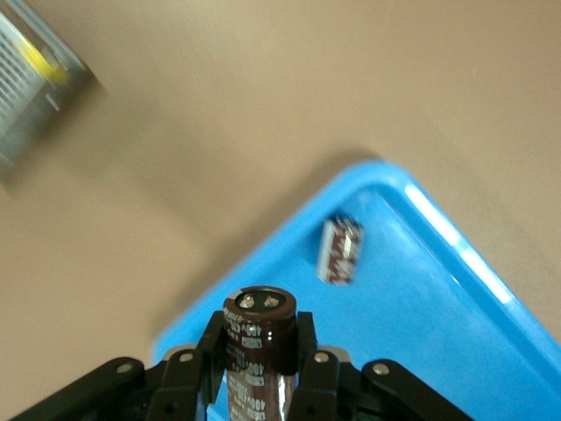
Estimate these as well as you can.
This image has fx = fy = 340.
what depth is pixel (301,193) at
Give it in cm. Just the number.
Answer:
27.4
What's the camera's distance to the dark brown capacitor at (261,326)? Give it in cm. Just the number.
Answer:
12.5
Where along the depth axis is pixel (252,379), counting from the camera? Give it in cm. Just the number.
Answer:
13.1
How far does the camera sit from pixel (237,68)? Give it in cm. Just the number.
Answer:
25.7
